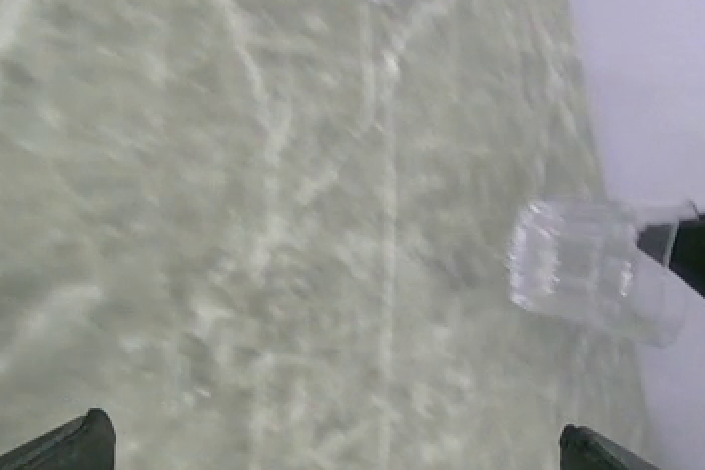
The TCP must translate sideways to align with the short faceted tumbler at (580,269), by 139 millimetres right.
